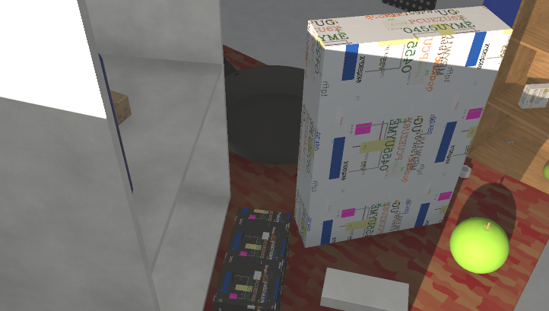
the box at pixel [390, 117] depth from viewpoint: 538 mm
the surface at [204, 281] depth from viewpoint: 609 mm
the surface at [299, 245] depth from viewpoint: 661 mm
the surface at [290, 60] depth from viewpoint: 2262 mm
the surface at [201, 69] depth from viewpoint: 560 mm
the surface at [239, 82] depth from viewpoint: 893 mm
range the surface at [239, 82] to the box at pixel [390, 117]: 411 mm
